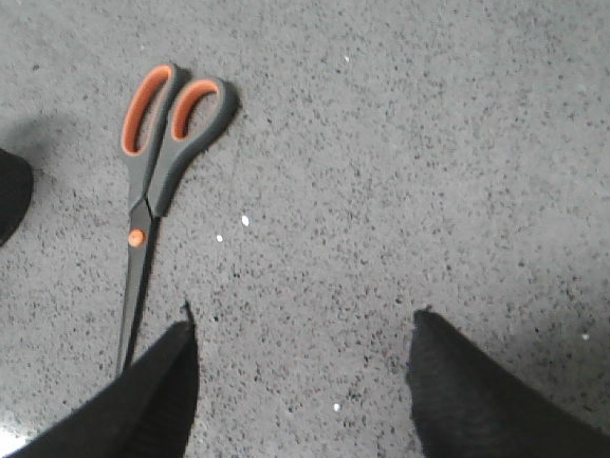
Ranking the point at (375, 339) and the point at (219, 181) by distance from the camera, which comes out farther? Answer: the point at (219, 181)
Range to the point at (28, 208)? Answer: 361mm
Work out how far the point at (264, 139) is from the camera's viewpoint. Answer: 307mm
Find the depth of the point at (473, 134). Answer: 258mm
In three-dimensional space, how far apart are the point at (28, 208) and the point at (169, 287)? Answer: 142mm
distance the point at (473, 134) and the point at (375, 339) Answer: 112mm
What's the depth to the point at (583, 149)? Answer: 235mm
Please report the distance between the lens and the point at (169, 287). Answer: 293mm
